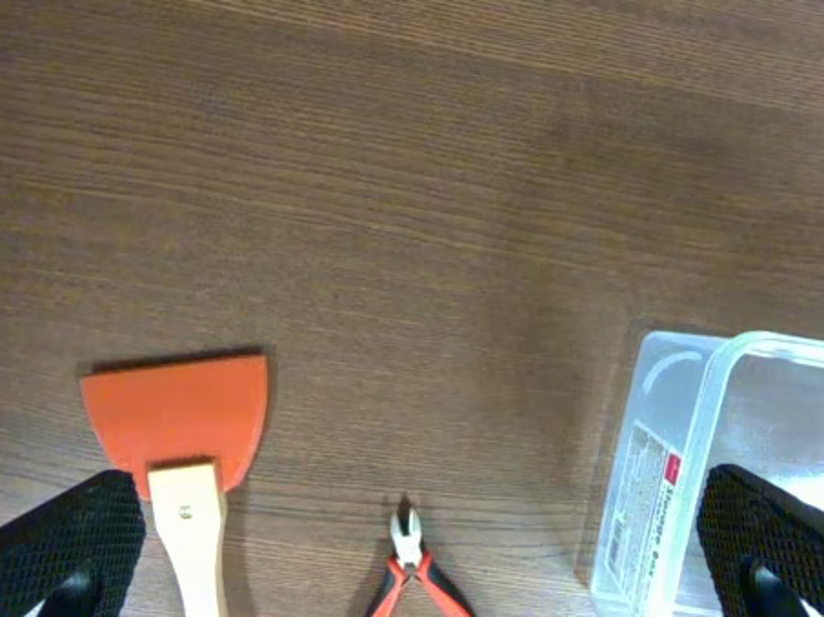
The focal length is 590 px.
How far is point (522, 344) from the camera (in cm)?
33.0
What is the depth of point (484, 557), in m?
0.335
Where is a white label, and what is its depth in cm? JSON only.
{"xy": [652, 465], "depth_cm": 28.1}
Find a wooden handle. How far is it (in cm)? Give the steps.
Location: (188, 497)
Edges: (165, 546), (223, 538)
Size in pixels = √((223 - 165)² + (546 - 538)²) = 59 px
True size ≈ 3.0 cm
Distance from the camera = focal length · true size / size in pixels = 590 · 3.0 / 59 = 30.0 cm
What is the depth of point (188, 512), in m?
0.309
